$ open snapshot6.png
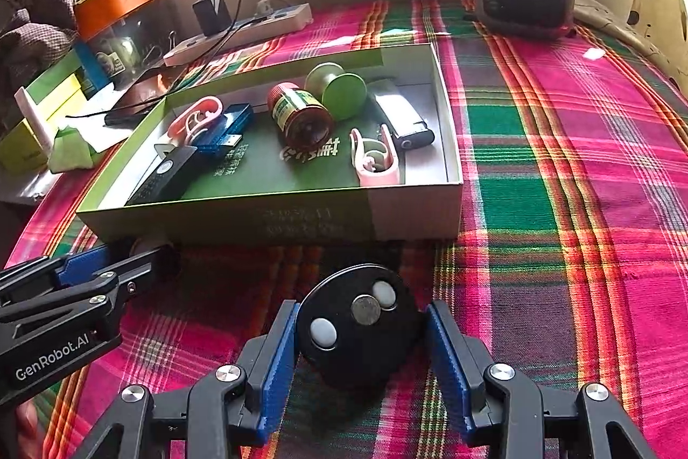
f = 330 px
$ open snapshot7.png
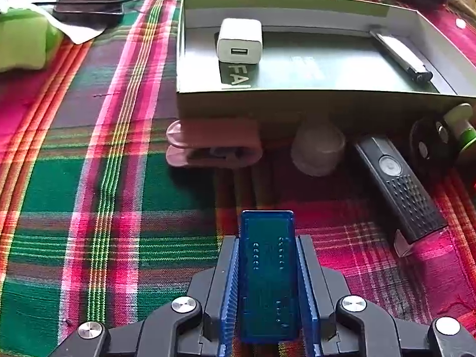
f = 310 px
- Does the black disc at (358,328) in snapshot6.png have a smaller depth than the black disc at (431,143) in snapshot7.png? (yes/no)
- yes
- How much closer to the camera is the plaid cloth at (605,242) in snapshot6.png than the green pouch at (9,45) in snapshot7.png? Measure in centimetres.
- 4.9cm
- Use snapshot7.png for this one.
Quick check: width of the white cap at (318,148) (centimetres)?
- 2.7cm
